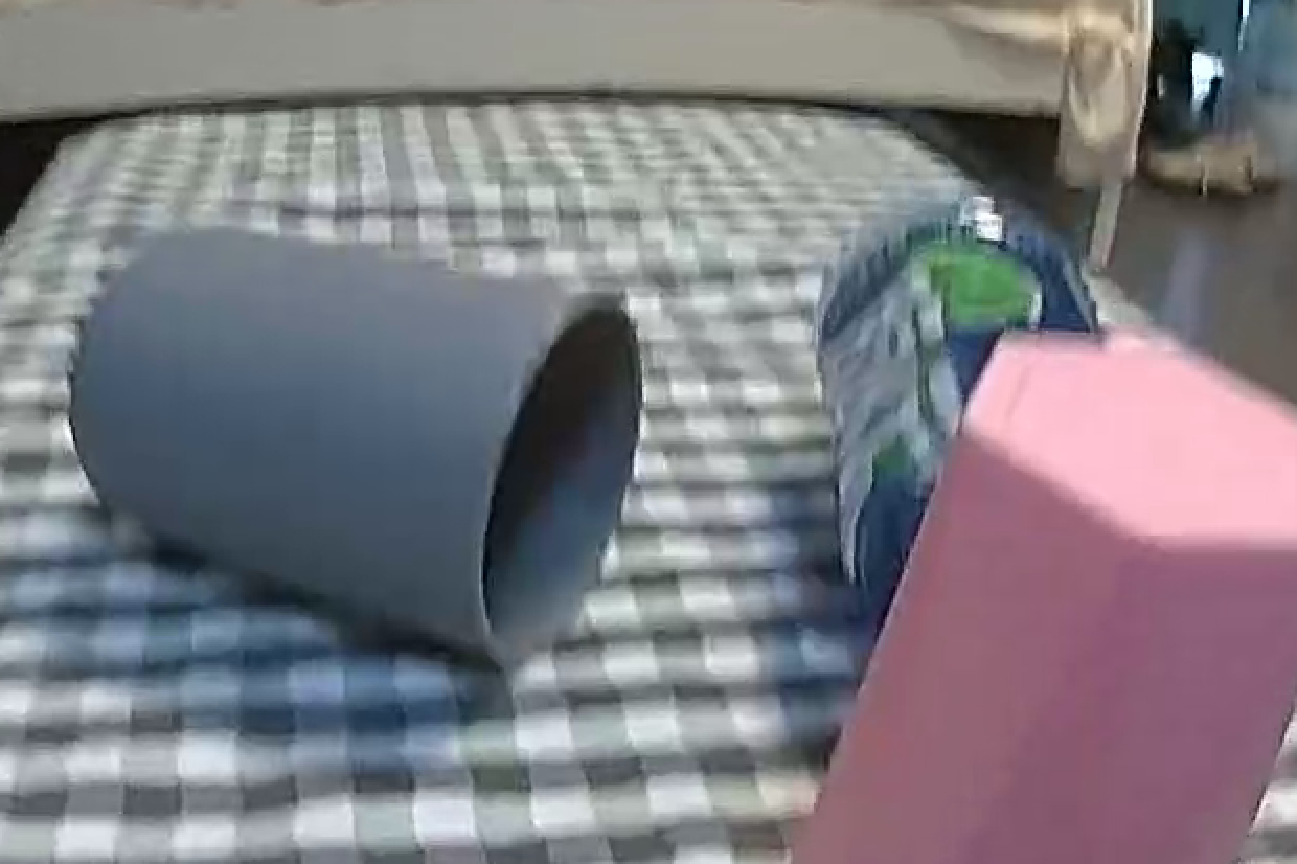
> Turn the photo upside down with a half-turn. Is the pink hexagonal cup seen at column 1065, row 718 then to the right or left of the grey cup seen at column 362, row 459?
A) right
B) left
B
> If I put my fingers on the left side of the pink hexagonal cup seen at column 1065, row 718, from the camera's view, are they between the pink hexagonal cup seen at column 1065, row 718 and the grey cup seen at column 362, row 459?
A) yes
B) no
A
> If y coordinates were measured upward from the bottom edge of the photo, which of the pink hexagonal cup seen at column 1065, row 718 or the grey cup seen at column 362, row 459 would have the smaller y?
A) the grey cup
B) the pink hexagonal cup
B
> If this scene were split into depth-ordered layers for compositing, would the layer for the pink hexagonal cup seen at column 1065, row 718 sit above the layer for the grey cup seen at column 362, row 459?
A) no
B) yes
B
